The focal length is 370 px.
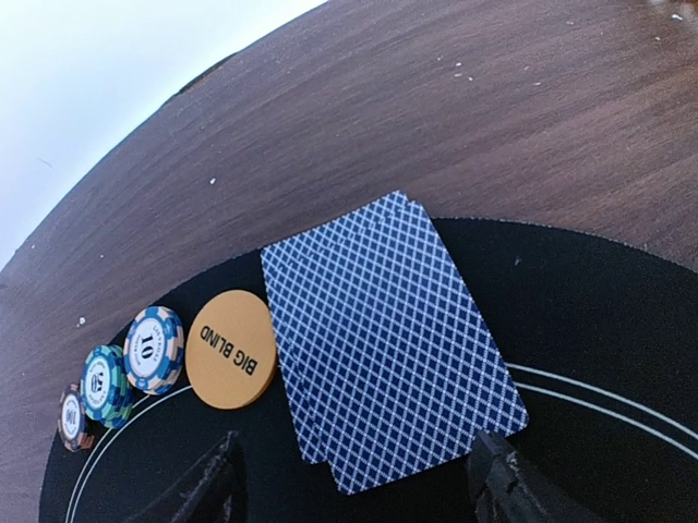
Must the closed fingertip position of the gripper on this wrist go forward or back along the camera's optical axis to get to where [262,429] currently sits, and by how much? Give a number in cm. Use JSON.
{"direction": "forward", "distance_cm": 3.1}

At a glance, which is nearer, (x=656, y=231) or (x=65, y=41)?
(x=656, y=231)

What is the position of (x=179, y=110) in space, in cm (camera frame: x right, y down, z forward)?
(-13.8, -11.7, 25.4)

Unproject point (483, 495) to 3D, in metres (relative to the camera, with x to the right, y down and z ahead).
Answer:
(0.034, 0.063, 0.080)

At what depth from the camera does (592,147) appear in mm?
116

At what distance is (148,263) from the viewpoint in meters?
0.191

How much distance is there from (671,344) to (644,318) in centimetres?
1.3

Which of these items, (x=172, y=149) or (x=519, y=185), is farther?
(x=172, y=149)

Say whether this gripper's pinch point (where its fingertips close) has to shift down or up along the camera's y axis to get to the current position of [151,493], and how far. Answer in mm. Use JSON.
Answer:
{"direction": "down", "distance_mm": 54}

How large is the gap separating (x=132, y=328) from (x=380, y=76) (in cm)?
17.8

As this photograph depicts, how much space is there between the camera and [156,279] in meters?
0.183

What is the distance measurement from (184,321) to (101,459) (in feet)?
0.332

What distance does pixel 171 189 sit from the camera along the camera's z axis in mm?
210

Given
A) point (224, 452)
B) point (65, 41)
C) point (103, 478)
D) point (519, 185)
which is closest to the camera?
point (224, 452)

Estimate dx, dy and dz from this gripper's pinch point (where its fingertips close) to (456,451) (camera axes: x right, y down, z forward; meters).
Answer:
(0.028, 0.001, 0.003)

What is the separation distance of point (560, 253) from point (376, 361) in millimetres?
68

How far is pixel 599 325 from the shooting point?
0.306 ft

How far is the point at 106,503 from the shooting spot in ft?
0.450

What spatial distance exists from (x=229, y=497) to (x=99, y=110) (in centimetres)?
35.9

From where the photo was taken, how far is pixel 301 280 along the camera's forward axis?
0.137 meters

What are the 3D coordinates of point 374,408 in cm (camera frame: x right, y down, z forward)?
(0.6, 4.6, 10.9)

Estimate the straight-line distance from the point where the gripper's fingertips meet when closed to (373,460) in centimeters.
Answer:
1.3

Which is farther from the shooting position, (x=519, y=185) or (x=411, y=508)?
(x=519, y=185)

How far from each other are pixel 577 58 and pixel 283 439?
20.4 cm

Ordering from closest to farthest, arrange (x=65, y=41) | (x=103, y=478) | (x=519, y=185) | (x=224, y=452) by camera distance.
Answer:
(x=224, y=452)
(x=519, y=185)
(x=103, y=478)
(x=65, y=41)

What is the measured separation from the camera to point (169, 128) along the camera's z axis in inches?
9.81

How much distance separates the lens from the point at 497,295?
0.110 m
